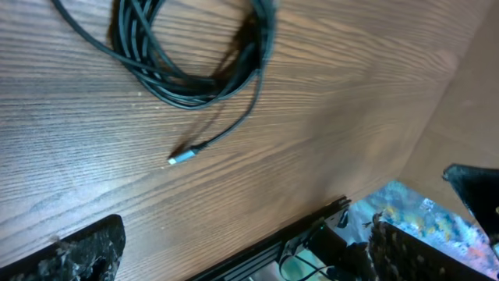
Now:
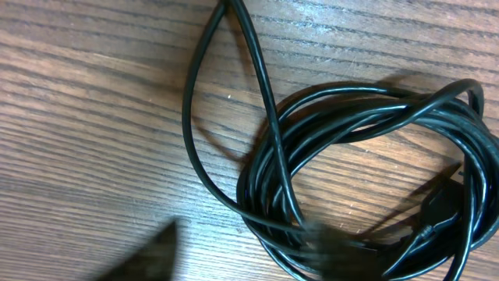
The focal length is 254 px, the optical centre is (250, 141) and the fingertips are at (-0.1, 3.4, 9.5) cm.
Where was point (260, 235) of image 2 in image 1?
[140, 74]
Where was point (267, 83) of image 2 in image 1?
out of view
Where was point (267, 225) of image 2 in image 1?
[143, 68]
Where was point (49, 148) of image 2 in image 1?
out of view
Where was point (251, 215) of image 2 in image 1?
[130, 60]
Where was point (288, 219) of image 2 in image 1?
[158, 66]
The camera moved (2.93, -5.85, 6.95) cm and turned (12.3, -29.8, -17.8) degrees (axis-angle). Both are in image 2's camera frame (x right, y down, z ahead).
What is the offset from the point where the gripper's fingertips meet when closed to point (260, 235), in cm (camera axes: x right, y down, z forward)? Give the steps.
Same point in image 1: (140, 74)
Lens distortion: small
Without the rotation = (140, 74) rotated by (-12.3, 29.8, 17.8) degrees = (293, 125)
Disparity in y = 125 − 235 = -110 px
Pixels from centre = 125 − 141 = -16 px
Depth = (focal length × move down − pixels from centre × move ahead) ÷ disparity = (254 × (-5.85) − (-16) × 6.95) ÷ (-110) = (-1485.9 − (-111.2)) ÷ (-110) = -1374.7 ÷ (-110) = 12.5 cm
Right of the camera = (x − centre x) × depth ÷ focal length = (260 − 250) × 12.5 ÷ 254 = 0.5 cm
Down from the camera = (y − centre y) × depth ÷ focal length = (235 − 141) × 12.5 ÷ 254 = 4.6 cm
Offset = (right, down, depth) − fingertips = (0.5, 4.6, 12.5) − (-0.1, 3.4, 9.5) = (0.6, 1.2, 3.0) cm
Would closing now pinch that exact spot? no
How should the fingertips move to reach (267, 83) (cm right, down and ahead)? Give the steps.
Same point in image 1: out of view, so can't triangulate
Depth ≈ 11.1 cm
Right of the camera = (x − centre x) × depth ÷ focal length = (267 − 250) × 11.1 ÷ 254 = 0.7 cm
Down from the camera = (y − centre y) × depth ÷ focal length = (83 − 141) × 11.1 ÷ 254 = -2.5 cm
Offset = (right, down, depth) − fingertips = (0.7, -2.5, 11.1) − (-0.1, 3.4, 9.5) = (0.8, -5.9, 1.6) cm
Would closing now pinch that exact spot? no
